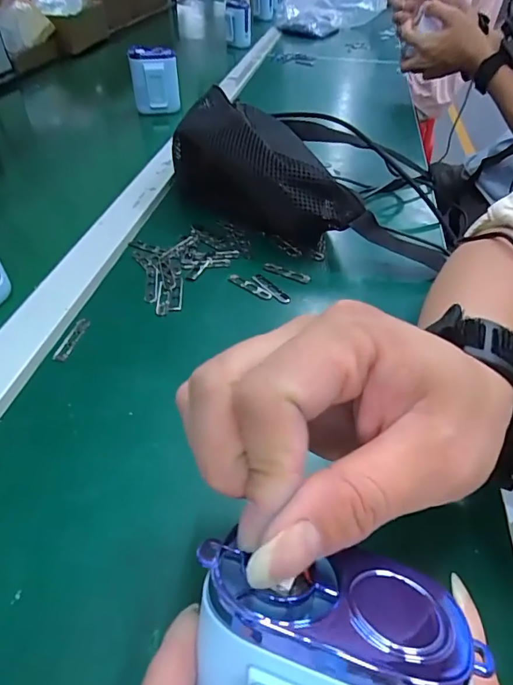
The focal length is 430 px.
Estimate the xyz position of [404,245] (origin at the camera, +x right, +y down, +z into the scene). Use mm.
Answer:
(132, -86, 388)

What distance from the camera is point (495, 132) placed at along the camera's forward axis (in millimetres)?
1031

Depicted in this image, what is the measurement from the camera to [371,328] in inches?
5.15

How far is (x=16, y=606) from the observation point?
0.195m

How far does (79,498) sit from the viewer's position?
22.8cm

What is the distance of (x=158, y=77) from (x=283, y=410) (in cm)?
68.8

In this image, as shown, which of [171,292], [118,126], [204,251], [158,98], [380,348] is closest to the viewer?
[380,348]

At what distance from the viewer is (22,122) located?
85.1 centimetres

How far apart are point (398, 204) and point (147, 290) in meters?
0.295

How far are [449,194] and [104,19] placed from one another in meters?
0.944

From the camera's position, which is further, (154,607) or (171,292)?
(171,292)

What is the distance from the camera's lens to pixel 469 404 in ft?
0.439

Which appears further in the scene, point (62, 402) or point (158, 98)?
point (158, 98)

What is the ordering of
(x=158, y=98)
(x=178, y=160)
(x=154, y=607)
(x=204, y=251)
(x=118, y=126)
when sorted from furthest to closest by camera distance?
(x=118, y=126) > (x=158, y=98) > (x=178, y=160) > (x=204, y=251) > (x=154, y=607)

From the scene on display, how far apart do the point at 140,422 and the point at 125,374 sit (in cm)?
4.6

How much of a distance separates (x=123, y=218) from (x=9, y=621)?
1.182 feet

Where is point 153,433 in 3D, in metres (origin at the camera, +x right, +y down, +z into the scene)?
(-0.062, 0.055, 0.262)

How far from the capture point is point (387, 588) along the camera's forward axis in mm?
115

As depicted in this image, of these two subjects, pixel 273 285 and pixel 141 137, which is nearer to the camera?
pixel 273 285

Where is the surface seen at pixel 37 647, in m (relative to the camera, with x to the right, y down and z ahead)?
(-0.093, 0.130, 0.185)

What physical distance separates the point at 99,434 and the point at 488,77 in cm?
74.2

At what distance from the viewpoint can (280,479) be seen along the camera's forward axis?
116mm

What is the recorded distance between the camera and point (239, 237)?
421 mm
